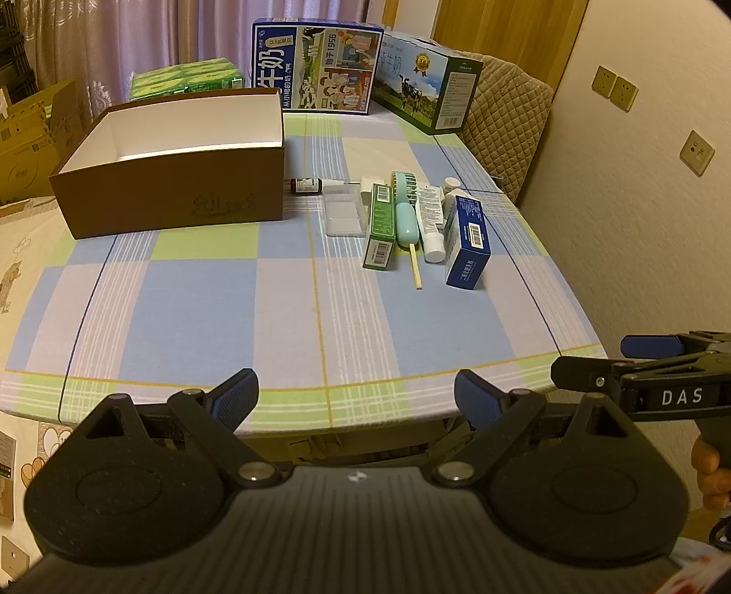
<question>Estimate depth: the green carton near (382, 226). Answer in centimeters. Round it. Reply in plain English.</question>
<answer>From the viewpoint of this photo, the green carton near (382, 226) is 40 centimeters away.</answer>
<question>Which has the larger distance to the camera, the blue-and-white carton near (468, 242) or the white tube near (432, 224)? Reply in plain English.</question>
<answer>Checking the blue-and-white carton near (468, 242) against the white tube near (432, 224), the farther from the camera turns out to be the white tube.</answer>
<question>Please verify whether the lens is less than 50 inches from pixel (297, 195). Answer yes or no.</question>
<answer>yes</answer>
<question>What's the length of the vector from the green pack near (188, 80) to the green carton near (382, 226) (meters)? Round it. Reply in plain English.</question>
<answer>The real-world distance between the green pack near (188, 80) and the green carton near (382, 226) is approximately 0.60 meters.</answer>
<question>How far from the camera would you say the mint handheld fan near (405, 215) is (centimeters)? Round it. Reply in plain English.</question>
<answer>Looking through the camera, the mint handheld fan near (405, 215) is about 47 centimeters away.</answer>
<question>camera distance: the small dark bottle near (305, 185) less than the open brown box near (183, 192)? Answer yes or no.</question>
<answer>no</answer>
